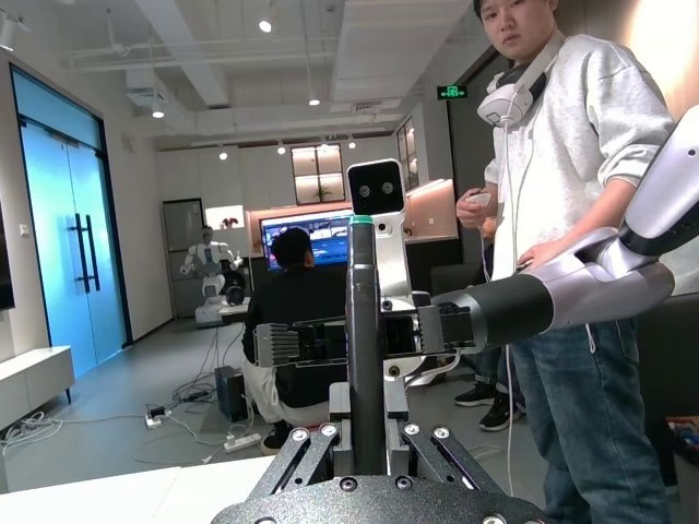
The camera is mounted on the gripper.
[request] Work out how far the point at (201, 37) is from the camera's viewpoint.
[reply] about 435.6 centimeters
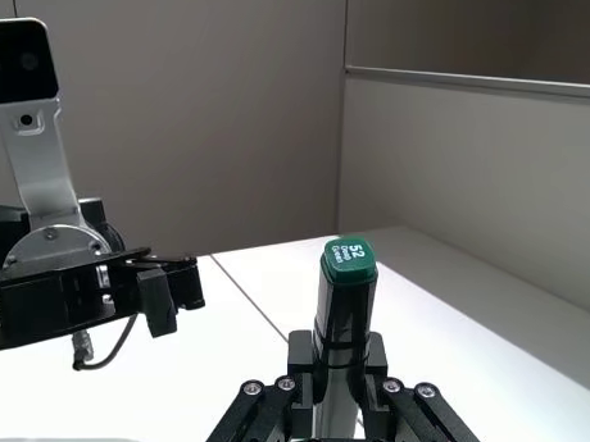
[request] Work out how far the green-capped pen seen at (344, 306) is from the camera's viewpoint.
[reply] about 14.0 centimeters
